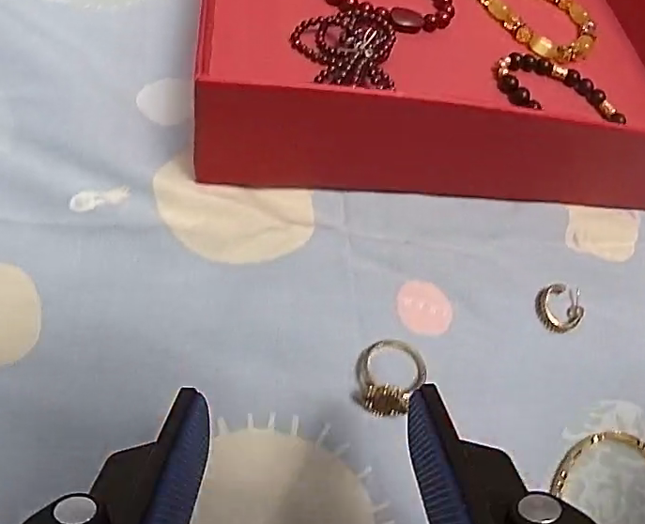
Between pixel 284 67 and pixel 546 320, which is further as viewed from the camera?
pixel 284 67

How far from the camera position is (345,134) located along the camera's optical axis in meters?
0.172

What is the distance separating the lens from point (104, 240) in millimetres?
175

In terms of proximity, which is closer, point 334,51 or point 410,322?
point 410,322

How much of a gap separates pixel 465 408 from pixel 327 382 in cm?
4.4

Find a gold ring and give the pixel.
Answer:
(390,377)

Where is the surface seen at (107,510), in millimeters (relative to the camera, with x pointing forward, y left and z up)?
(79, 33, -38)

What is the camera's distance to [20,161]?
0.597 feet

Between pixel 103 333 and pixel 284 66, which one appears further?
pixel 284 66

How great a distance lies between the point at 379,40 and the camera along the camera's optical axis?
0.229 m

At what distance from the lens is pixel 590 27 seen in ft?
0.893

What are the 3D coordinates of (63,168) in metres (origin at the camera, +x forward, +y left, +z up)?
(0.183, 0.089, 0.032)

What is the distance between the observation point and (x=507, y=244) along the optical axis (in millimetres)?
203

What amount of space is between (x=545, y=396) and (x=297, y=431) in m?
0.083

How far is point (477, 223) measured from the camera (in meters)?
0.205

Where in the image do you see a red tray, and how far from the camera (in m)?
[479,170], 0.193 m

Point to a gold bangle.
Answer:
[615,435]

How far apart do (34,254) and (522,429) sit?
165mm

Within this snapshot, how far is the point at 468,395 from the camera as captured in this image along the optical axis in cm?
17.4

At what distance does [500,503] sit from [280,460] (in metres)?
0.085

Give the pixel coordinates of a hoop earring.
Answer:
(559, 308)
